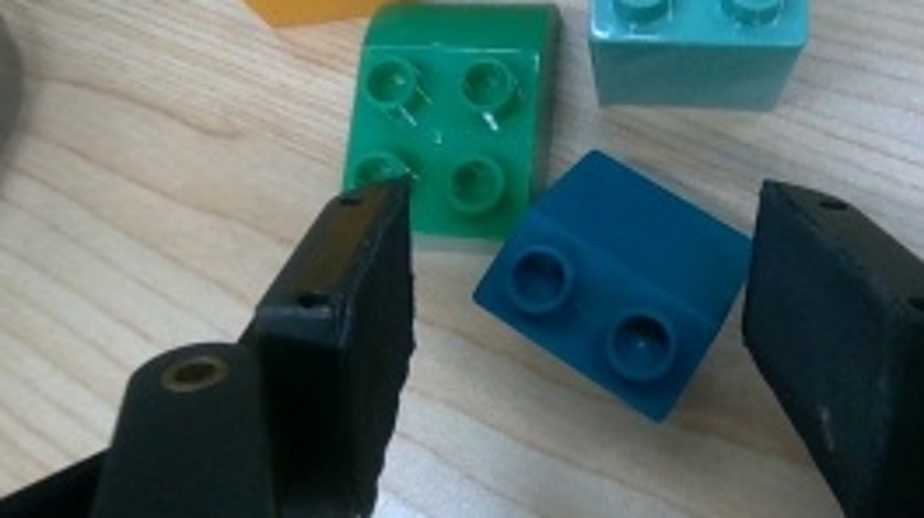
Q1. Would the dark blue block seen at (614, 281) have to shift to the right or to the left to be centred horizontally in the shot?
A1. Left.

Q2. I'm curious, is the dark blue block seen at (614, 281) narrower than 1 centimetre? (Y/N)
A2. N.

